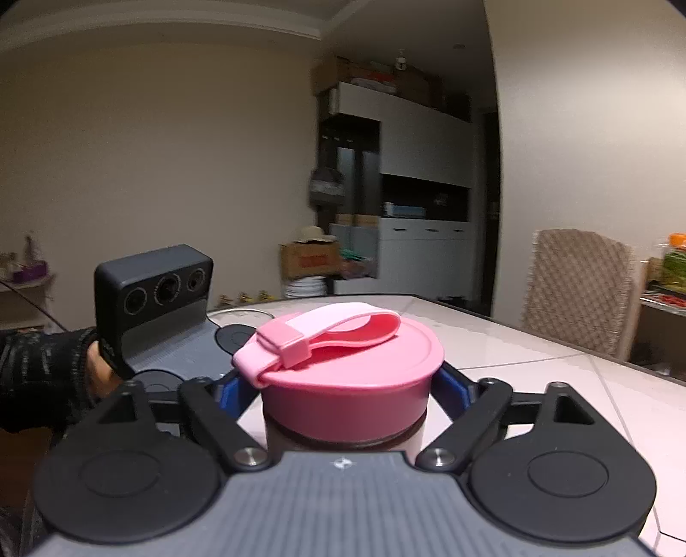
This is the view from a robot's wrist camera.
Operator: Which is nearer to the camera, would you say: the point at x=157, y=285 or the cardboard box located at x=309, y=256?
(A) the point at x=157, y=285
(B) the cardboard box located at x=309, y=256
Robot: (A)
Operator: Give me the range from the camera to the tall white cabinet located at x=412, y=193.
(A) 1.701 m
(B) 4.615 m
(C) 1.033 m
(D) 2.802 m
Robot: (D)
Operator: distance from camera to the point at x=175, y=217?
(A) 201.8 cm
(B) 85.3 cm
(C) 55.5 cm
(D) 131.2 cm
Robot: (A)
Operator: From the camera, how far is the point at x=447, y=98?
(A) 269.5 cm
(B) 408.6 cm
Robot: (A)
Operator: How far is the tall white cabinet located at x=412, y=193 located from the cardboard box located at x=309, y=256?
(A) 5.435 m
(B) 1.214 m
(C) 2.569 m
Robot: (B)
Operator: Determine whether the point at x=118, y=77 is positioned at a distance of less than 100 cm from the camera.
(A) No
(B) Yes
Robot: (A)
